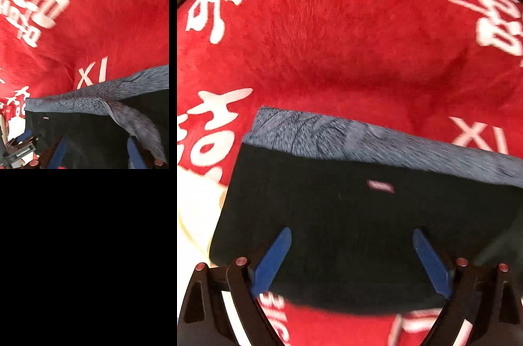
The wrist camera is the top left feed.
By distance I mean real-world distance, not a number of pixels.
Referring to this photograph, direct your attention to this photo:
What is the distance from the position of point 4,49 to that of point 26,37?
9.4 centimetres

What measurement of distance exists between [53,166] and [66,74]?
26.6cm

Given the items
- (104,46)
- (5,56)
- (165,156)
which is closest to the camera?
(165,156)

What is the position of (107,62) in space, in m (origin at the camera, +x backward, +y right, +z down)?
(-0.237, 0.045, -0.043)

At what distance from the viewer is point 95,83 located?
257 millimetres

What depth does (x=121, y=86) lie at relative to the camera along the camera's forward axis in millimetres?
191

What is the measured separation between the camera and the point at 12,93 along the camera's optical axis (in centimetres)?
53.3

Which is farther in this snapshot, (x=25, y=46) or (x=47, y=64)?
(x=47, y=64)

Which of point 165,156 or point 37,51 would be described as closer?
point 165,156

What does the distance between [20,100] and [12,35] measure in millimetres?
466

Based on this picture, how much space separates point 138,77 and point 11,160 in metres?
0.274

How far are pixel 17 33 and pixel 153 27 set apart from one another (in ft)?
0.789

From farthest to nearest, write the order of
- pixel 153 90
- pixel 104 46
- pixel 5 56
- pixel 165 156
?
pixel 5 56
pixel 104 46
pixel 153 90
pixel 165 156

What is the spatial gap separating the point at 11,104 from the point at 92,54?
0.708m

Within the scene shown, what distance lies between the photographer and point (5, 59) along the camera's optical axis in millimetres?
288

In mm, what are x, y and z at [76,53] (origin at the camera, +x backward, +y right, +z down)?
(-244, -16, -63)

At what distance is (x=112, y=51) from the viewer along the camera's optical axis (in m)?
0.226

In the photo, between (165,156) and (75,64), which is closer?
(165,156)

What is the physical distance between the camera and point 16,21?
18.1 cm

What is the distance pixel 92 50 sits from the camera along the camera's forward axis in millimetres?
235

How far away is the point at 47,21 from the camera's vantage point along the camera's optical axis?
17.6 cm

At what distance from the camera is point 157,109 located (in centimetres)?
14.3

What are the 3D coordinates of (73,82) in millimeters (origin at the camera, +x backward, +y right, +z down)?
(-320, -27, -5)
